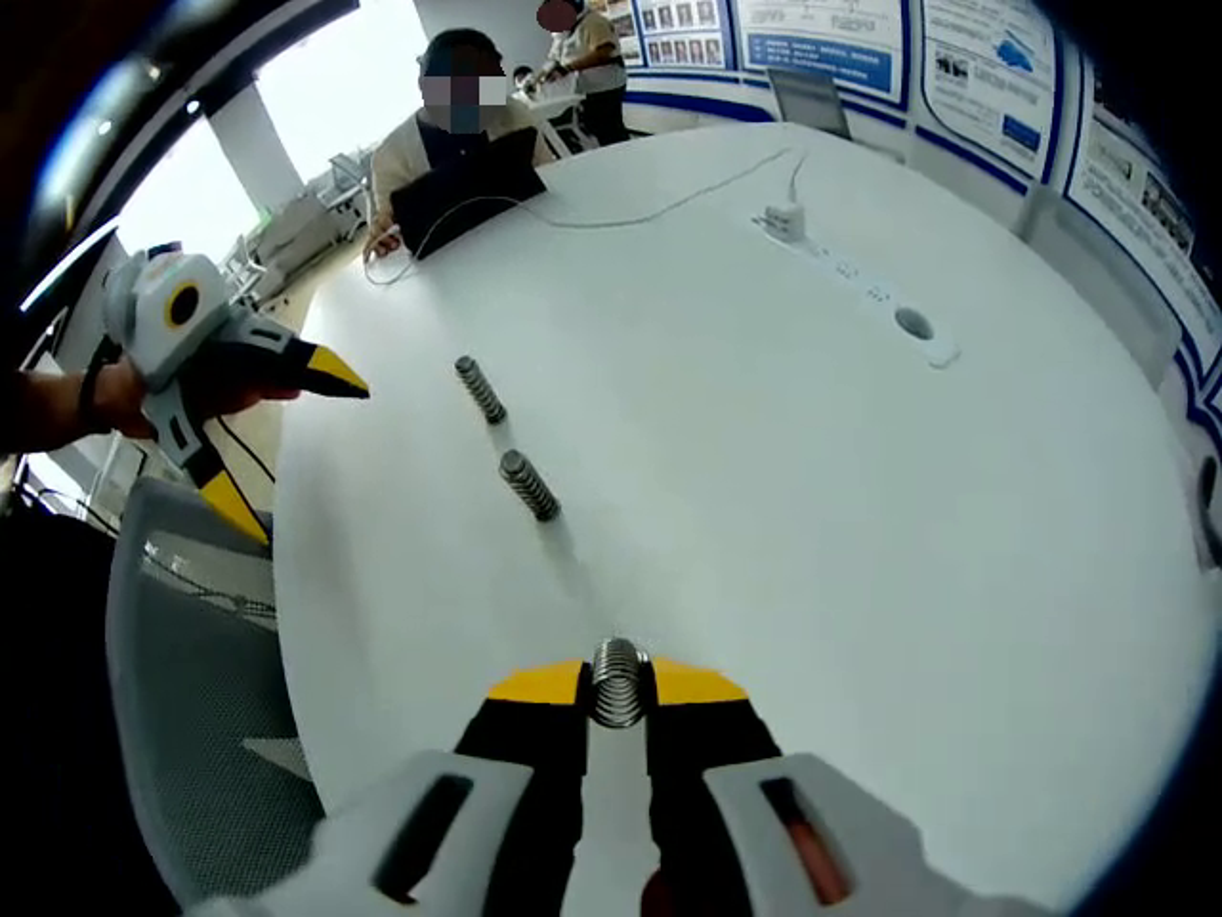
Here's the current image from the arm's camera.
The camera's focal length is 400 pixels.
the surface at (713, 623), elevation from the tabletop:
0 millimeters
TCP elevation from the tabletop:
66 millimeters
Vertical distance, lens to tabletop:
205 millimeters
